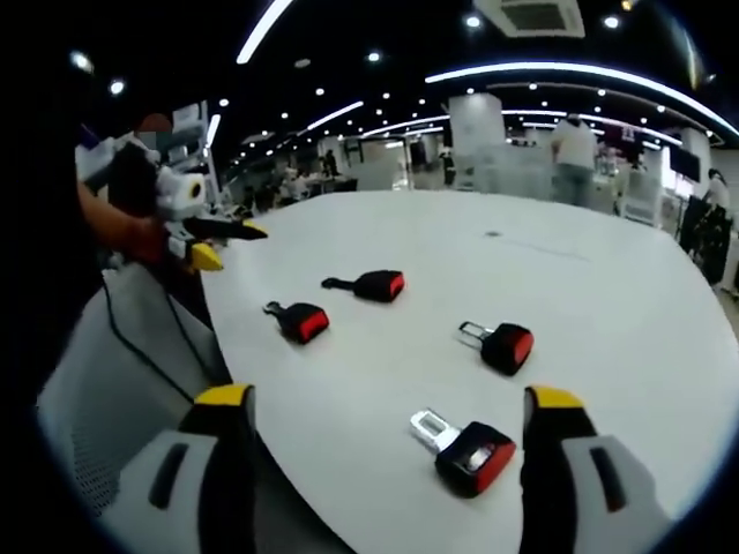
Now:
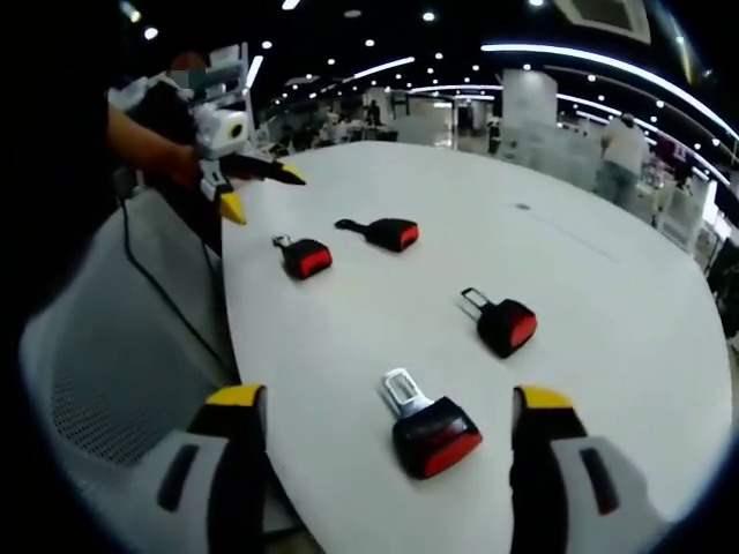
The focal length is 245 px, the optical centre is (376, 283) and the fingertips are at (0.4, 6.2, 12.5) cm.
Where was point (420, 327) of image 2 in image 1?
[430, 367]
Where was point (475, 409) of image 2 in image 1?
[499, 425]
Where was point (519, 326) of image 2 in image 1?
[518, 344]
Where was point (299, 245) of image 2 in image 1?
[293, 310]
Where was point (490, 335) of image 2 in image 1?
[494, 359]
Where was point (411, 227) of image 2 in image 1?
[397, 277]
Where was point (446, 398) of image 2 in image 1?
[475, 423]
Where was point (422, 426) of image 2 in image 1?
[461, 452]
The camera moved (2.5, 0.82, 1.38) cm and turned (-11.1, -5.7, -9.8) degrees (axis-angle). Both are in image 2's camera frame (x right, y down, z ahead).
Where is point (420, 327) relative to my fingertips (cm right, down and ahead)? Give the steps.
Match in image 1: (430, 367)
Lens distortion: small
With the camera's turn undone = (430, 367) rotated by (11.1, 5.7, 9.8) degrees = (442, 328)
Disparity in x = 442 - 420 = 22 px
Pixels from centre = 442 - 376 = 66 px
Depth = (focal length * move right - pixels from centre * move ahead) / disparity = (245 * 2.5 - 66 * 1.38) / 22 = (612.5 - 91.08) / 22 = 521.42 / 22 = 23.7 cm
Right of the camera: about 4.4 cm
Down from the camera: about 4.4 cm
From the fingertips = (right, down, depth) - fingertips = (4.4, 4.4, 23.7) - (0.4, 6.2, 12.5) = (4.0, -1.8, 11.2) cm
Is that point where the fingertips would close? no
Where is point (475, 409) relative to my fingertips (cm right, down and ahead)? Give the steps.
Match in image 1: (499, 425)
Lens distortion: too large to triangulate
Estimated depth: about 16.2 cm
Right of the camera: about 7.7 cm
Down from the camera: about 9.9 cm
From the fingertips = (right, down, depth) - fingertips = (7.7, 9.9, 16.2) - (0.4, 6.2, 12.5) = (7.3, 3.7, 3.7) cm
Is that point where the fingertips would close? no
